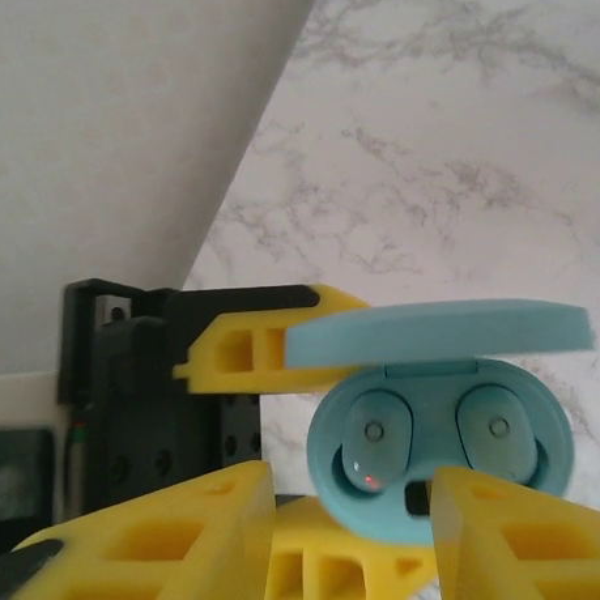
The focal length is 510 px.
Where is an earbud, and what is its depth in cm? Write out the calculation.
Location: (378, 426)
Edges: (370, 490), (383, 391)
Span in the image = √((383 − 370)² + (490 − 391)²) = 100 px
True span ≈ 2.1 cm
Depth = focal length × true span ÷ span in the image = 510 × 2.1 ÷ 100 = 10.7 cm
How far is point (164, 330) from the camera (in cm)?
12.8
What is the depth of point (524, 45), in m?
0.458
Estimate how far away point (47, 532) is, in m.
0.066
